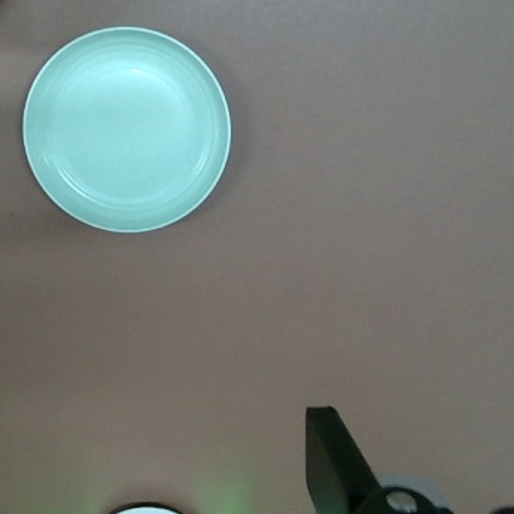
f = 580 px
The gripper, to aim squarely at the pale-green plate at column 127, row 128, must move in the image up.
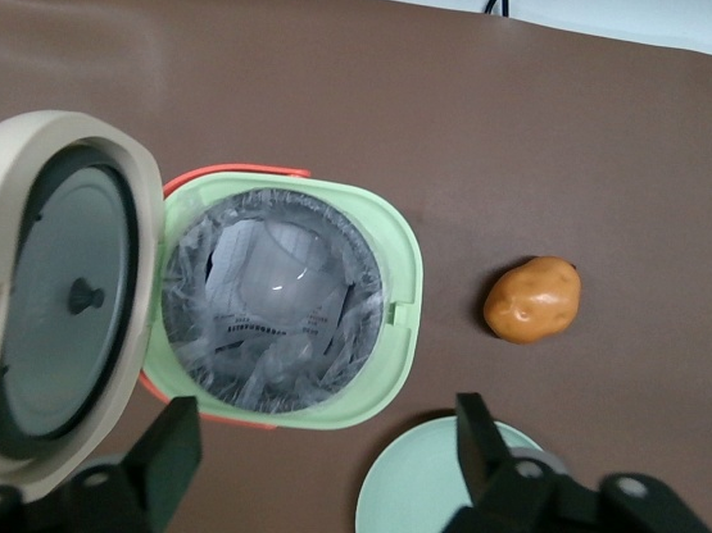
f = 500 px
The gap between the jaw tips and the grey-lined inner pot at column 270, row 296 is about 16 centimetres.
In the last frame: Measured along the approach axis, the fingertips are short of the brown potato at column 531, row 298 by 27 centimetres.
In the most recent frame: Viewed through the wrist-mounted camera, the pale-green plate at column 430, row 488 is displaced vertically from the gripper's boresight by 23 centimetres down.
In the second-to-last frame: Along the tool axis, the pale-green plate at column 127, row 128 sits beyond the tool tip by 42 centimetres.
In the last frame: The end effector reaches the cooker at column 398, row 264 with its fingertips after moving 3 centimetres right, 1 centimetre up and 15 centimetres forward.
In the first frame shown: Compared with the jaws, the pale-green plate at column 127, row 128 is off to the left.
